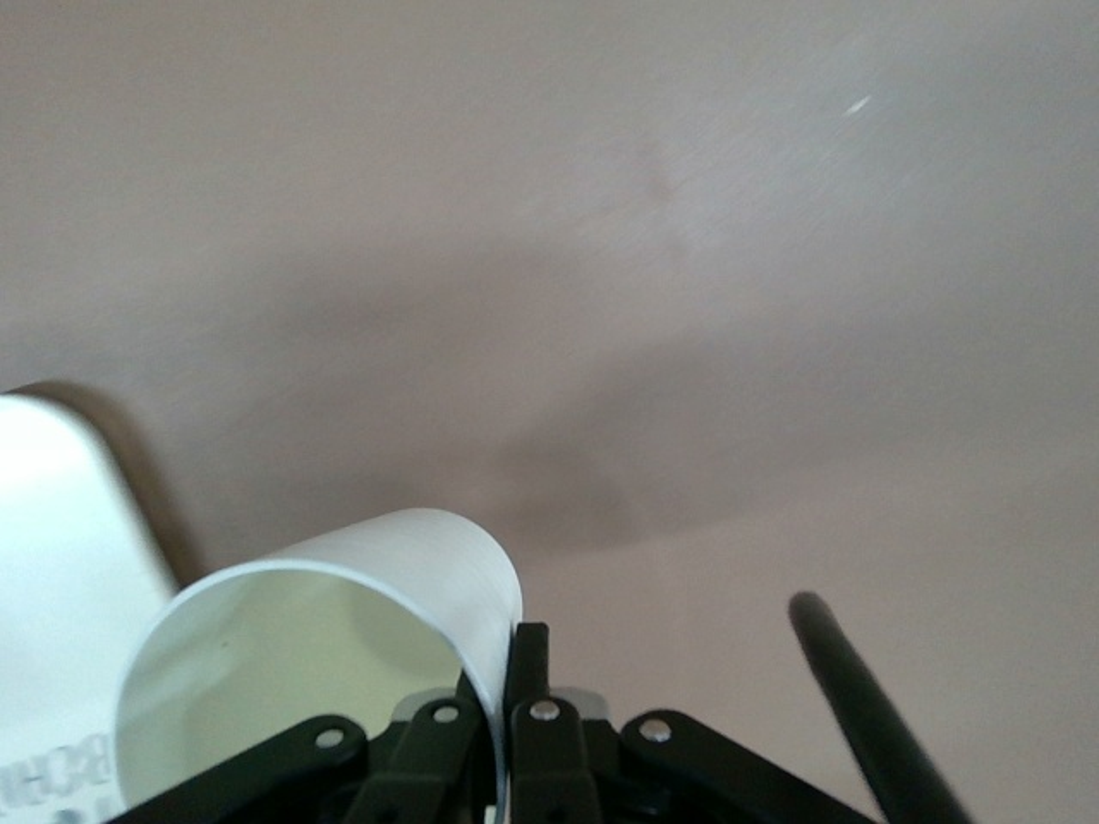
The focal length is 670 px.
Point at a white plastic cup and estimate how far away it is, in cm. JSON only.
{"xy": [371, 613], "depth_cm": 21.1}
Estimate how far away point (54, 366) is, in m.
0.25
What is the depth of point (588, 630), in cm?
28.0
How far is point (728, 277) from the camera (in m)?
0.25
